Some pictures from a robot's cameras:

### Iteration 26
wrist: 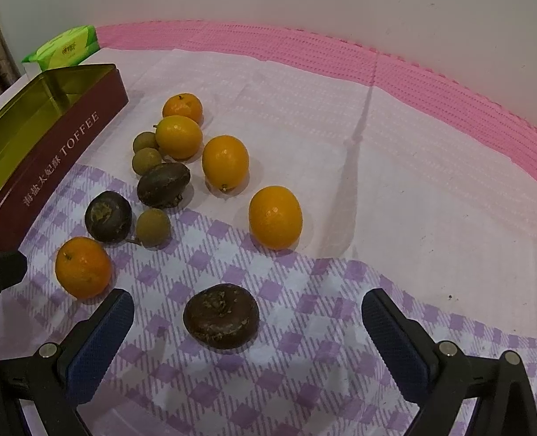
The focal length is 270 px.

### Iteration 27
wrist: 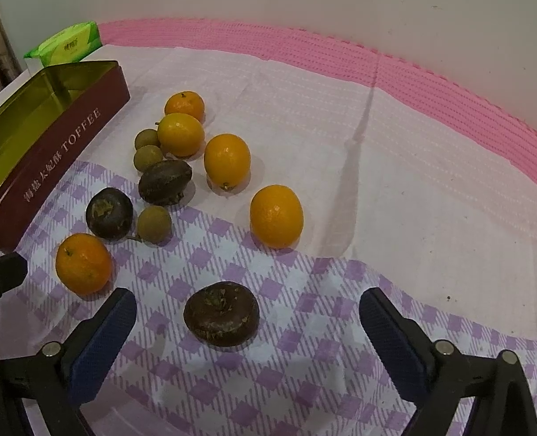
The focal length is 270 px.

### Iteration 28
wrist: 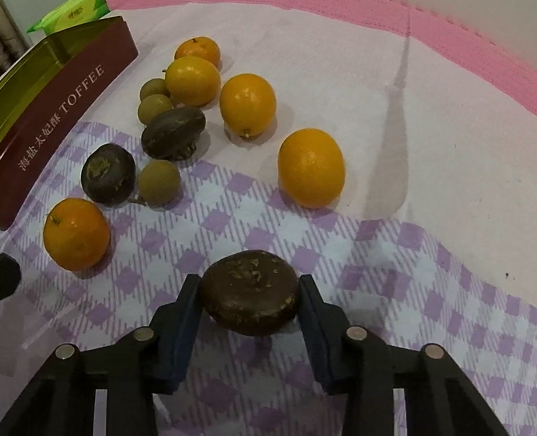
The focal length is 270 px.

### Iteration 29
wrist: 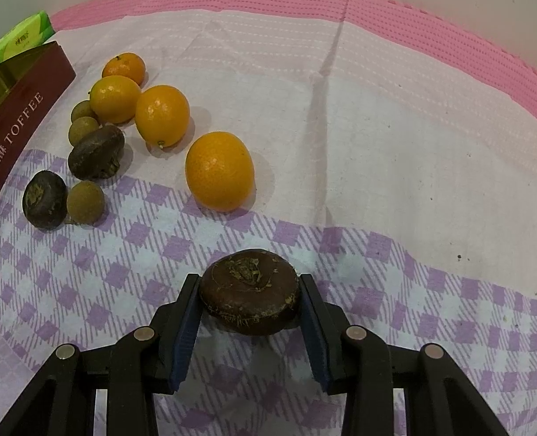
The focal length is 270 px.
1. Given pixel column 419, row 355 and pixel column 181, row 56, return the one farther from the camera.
pixel column 181, row 56
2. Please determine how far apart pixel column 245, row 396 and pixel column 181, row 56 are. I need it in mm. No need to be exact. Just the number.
260
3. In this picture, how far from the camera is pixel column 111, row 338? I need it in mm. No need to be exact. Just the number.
113
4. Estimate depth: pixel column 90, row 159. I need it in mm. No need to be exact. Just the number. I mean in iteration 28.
139
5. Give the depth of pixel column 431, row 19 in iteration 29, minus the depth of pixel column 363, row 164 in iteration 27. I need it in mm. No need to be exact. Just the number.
39
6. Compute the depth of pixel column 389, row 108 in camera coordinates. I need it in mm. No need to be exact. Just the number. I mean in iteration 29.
177
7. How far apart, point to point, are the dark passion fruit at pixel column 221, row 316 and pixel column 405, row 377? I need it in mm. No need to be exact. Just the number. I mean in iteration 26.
92
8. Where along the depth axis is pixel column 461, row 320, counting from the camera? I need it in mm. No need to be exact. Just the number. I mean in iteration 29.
116
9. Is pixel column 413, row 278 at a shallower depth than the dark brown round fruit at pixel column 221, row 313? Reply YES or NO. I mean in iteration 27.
NO.
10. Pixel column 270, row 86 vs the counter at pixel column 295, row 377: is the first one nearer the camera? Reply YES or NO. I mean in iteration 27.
NO.
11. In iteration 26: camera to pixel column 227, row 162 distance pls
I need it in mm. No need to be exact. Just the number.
186
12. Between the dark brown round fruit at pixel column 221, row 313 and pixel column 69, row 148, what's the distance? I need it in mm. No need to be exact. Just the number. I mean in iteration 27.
216
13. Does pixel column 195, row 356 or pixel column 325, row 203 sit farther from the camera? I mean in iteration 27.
pixel column 325, row 203
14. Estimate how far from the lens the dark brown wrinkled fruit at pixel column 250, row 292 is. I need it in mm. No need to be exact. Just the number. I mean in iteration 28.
99
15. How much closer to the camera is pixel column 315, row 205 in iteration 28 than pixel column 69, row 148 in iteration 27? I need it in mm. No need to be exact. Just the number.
72
